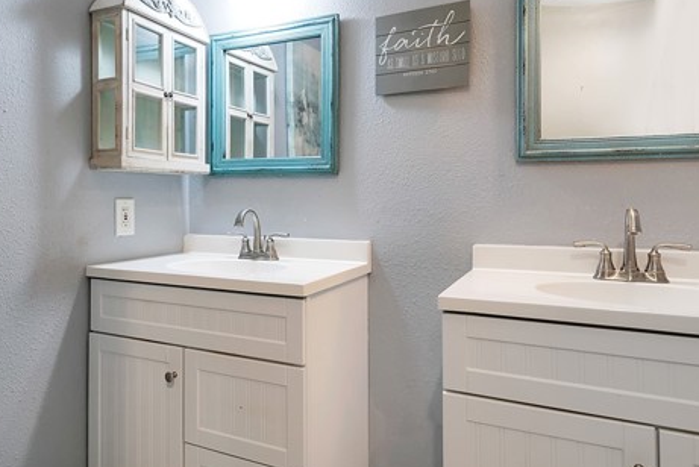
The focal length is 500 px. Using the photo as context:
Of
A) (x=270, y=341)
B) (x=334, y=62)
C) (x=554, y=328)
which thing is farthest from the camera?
(x=334, y=62)

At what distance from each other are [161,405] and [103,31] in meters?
1.10

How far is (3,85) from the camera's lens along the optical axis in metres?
1.21

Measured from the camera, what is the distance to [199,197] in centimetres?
185

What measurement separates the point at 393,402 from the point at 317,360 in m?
0.42

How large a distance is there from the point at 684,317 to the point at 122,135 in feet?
4.56

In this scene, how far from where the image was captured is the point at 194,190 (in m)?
1.85

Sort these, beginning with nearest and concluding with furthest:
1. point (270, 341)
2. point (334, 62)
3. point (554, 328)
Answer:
point (554, 328) < point (270, 341) < point (334, 62)

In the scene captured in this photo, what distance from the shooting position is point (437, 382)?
60.6 inches

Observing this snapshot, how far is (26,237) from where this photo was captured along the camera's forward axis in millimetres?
1296

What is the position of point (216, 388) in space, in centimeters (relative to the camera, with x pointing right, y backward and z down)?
(-34, -130, 40)

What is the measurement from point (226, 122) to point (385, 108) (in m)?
0.59

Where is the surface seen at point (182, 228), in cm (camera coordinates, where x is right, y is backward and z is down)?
(-62, -185, -2)

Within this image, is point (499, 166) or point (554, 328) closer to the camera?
point (554, 328)

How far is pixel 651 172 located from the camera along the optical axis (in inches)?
52.0

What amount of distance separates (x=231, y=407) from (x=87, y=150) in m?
0.86

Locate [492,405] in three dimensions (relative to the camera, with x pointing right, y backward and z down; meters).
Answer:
(0.29, -1.08, 0.35)

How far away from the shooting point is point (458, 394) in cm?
111

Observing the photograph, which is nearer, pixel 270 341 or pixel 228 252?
pixel 270 341

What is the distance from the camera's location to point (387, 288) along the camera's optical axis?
158cm

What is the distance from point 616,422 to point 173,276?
104 cm

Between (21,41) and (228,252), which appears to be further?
(228,252)

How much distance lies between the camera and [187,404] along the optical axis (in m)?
1.33
